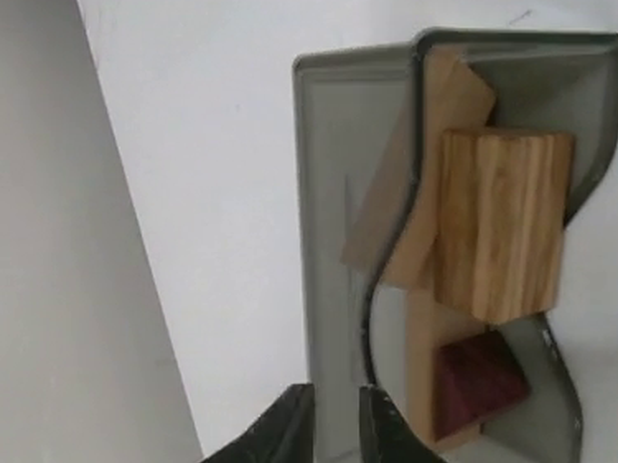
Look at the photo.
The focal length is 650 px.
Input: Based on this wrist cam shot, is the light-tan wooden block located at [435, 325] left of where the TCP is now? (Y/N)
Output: N
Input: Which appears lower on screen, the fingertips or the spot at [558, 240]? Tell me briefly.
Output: In the shot, the fingertips appear lower than the spot at [558, 240].
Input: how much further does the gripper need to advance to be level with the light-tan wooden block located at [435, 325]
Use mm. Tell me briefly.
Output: Approx. 69mm.
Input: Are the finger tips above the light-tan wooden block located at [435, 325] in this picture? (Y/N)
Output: N.
